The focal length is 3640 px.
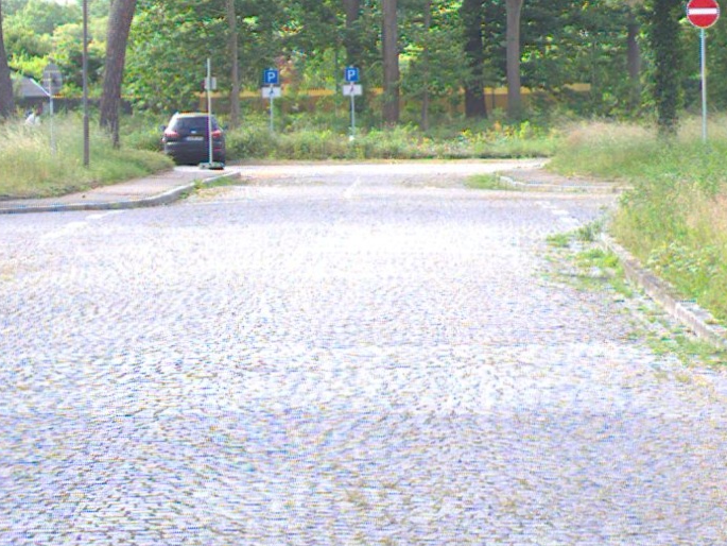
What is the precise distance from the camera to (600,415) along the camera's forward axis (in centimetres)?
1706

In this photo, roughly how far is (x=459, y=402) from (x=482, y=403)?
0.12 metres

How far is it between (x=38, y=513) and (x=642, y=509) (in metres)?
2.21

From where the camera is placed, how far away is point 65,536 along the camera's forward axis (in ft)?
40.9

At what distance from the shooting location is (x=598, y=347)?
2214 centimetres

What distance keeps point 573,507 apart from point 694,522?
56cm

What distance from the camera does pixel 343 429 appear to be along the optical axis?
16300 mm

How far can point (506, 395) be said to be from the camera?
1798cm

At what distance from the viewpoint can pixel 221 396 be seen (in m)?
18.2

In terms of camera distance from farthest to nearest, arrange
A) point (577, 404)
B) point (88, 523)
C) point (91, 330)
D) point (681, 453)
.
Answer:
point (91, 330), point (577, 404), point (681, 453), point (88, 523)

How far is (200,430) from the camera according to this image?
53.6 ft

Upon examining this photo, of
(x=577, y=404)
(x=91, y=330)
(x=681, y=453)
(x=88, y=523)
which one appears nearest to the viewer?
(x=88, y=523)

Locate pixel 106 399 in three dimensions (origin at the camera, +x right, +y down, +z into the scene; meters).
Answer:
(-1.28, 0.63, 18.21)

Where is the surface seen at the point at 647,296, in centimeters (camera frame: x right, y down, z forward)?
(225, 19, 2878)

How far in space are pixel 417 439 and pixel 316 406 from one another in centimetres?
168

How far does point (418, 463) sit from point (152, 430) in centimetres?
195

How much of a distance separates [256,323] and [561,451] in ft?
29.3

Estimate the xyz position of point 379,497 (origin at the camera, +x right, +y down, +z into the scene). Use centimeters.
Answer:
(6, 83, 1347)

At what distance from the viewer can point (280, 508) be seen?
1321 centimetres

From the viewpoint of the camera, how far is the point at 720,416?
1712 centimetres

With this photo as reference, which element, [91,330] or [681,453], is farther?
[91,330]

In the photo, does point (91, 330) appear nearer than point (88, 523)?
No
